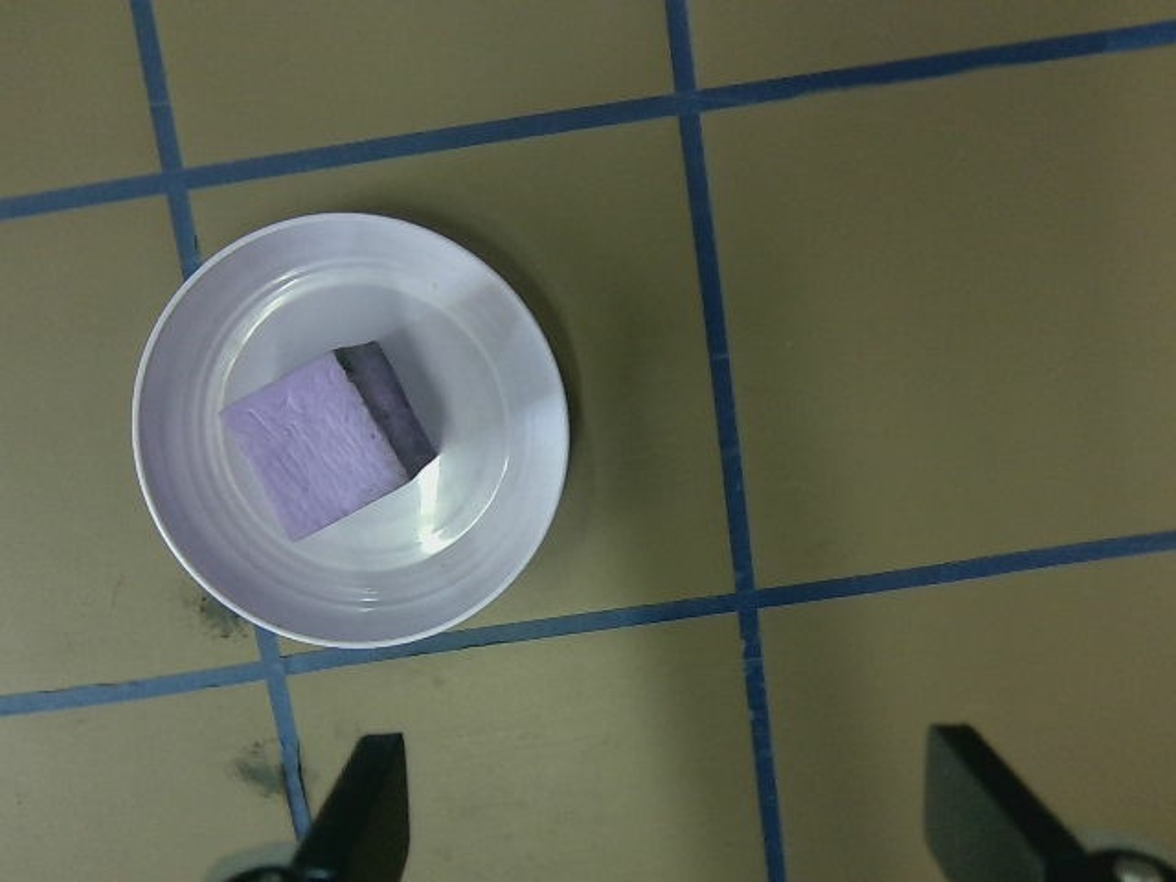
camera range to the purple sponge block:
35.2 centimeters.
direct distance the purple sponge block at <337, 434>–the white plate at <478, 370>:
8.0 centimeters.
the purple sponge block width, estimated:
7.4 centimeters.
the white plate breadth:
19.7 centimeters.
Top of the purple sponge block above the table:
6.2 centimeters.
